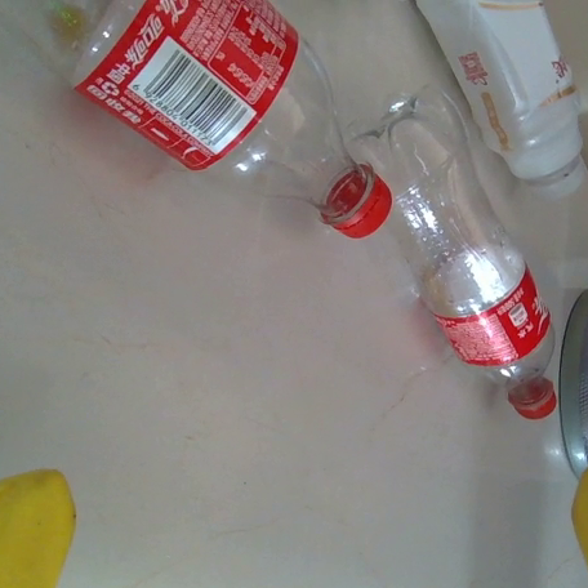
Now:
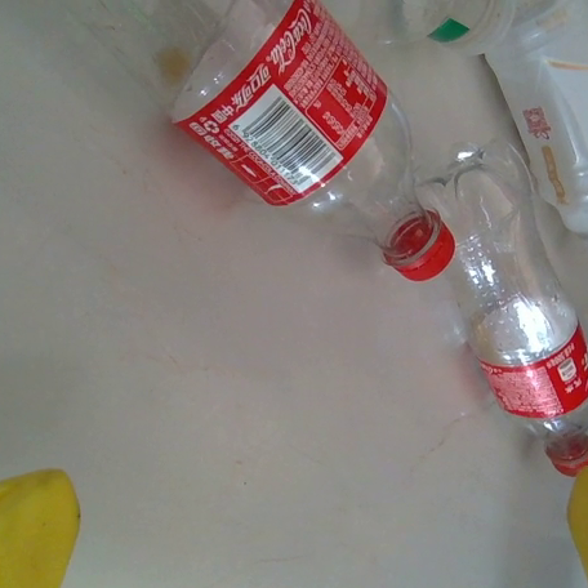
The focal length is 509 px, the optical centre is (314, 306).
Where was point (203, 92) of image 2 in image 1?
[94, 49]
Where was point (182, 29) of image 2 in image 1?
out of view
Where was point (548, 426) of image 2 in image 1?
[505, 372]
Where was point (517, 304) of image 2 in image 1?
[463, 254]
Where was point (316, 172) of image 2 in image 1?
[230, 129]
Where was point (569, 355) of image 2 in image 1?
[519, 300]
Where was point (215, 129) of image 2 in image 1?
[115, 91]
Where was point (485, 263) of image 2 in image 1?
[427, 215]
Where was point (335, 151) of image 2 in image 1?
[247, 105]
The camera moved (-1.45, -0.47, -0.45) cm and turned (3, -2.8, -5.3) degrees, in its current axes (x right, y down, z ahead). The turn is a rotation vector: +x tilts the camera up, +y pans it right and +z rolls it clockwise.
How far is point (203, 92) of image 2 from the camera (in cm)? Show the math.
Same point in image 1: (94, 49)
Lens distortion: small
Without the rotation = (94, 49) rotated by (-3, 2.8, 5.3) degrees = (150, 69)
Shift in x = 150 - 203 = -53 px
Pixels from centre = 150 - 314 = -164 px
Depth = (focal length · move right - pixels from centre · move ahead) / shift = (509 · (-1.45) - (-164) · (-0.45)) / (-53) = (-738.05 - 73.8) / (-53) = -811.85 / (-53) = 15.3 cm
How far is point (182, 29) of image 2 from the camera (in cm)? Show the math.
Same point in image 1: out of view, so can't triangulate
Depth ≈ 19.1 cm
